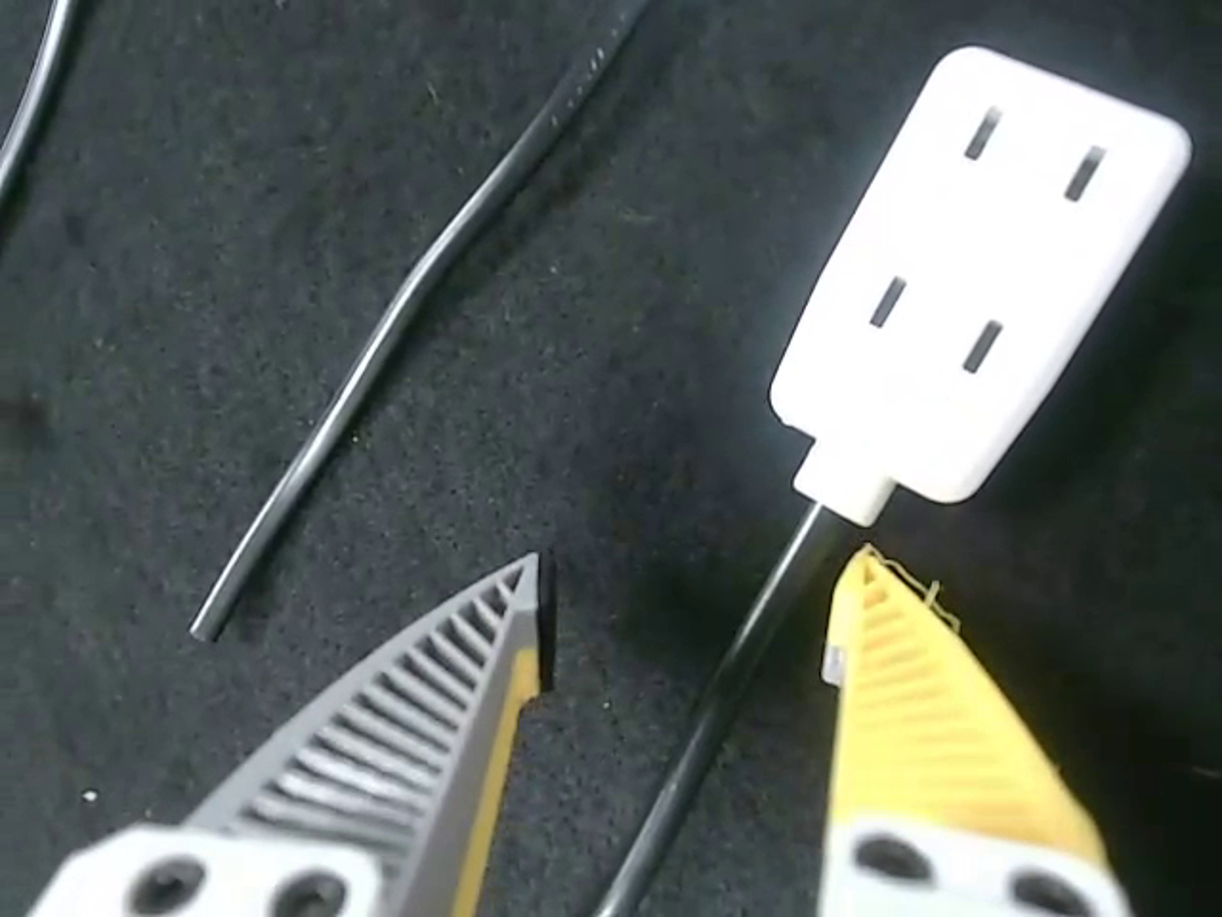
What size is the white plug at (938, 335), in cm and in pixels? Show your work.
Physical span ≈ 5.8 cm
Edge pixels: (840, 512), (1078, 85)
Span in pixels = √((1078 - 840)² + (512 - 85)²) = 489 px
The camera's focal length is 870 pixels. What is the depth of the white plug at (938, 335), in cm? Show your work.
Depth = focal length × physical span / span in pixels = 870 × 5.8 / 489 = 10.3 cm
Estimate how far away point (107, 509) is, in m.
0.17
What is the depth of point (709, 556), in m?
0.13
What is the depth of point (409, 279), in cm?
14.1
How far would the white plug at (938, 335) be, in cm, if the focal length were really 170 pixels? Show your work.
Depth = focal length × physical span / span in pixels = 170 × 5.8 / 489 = 2.0 cm
